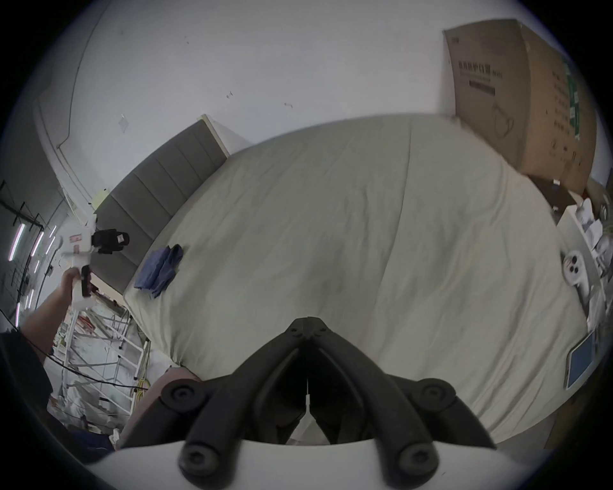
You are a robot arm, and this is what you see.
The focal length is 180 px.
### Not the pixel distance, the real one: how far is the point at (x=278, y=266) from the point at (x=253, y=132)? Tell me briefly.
I get 42.8 inches.

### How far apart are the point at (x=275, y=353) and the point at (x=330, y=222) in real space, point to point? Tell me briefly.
Best guess: 12.5 inches.

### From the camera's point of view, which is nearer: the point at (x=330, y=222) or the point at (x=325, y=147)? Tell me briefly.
The point at (x=330, y=222) is closest.

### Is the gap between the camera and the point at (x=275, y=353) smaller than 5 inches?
yep

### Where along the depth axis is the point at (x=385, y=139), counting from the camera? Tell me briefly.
The depth is 21.3 inches.

